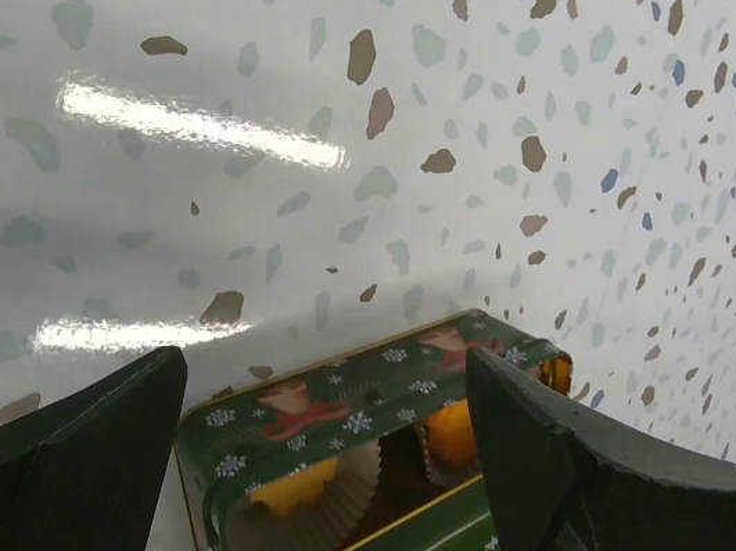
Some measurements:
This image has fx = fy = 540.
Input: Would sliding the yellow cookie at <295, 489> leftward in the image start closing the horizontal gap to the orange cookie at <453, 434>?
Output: no
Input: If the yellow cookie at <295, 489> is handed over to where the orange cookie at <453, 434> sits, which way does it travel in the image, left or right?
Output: right
